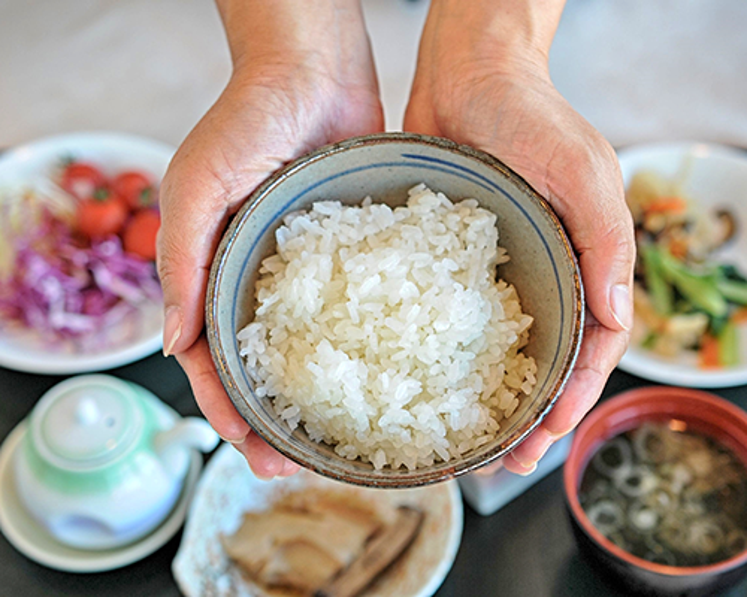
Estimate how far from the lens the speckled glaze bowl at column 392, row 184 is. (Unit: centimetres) Somewhere near 38.4 cm.
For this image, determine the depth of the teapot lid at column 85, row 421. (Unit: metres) I'd estimate 0.428 m.
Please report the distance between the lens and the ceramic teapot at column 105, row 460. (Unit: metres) 0.428 m from the camera.
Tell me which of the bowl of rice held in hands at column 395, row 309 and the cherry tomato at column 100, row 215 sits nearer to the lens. The bowl of rice held in hands sits closer.
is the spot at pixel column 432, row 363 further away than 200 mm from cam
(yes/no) yes
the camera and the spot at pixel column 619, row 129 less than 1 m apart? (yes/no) yes
